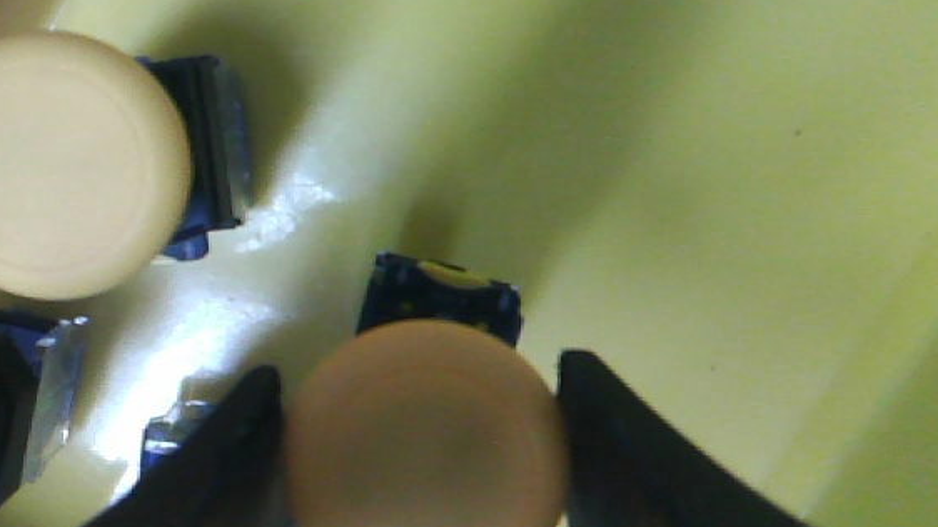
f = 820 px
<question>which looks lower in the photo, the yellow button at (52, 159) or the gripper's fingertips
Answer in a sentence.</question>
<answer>In the photo, the gripper's fingertips appear lower than the yellow button at (52, 159).</answer>
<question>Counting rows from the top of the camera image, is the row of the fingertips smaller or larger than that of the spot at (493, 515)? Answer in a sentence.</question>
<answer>The row number is smaller for the fingertips.</answer>
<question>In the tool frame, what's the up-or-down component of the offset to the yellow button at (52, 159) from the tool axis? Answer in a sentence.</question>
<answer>Shift 0.035m up to line up.</answer>
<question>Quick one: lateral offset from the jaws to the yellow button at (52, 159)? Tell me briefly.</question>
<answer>Roughly 0.054m to the left for the yellow button at (52, 159).</answer>
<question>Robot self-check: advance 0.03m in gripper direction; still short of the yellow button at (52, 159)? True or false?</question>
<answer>false</answer>
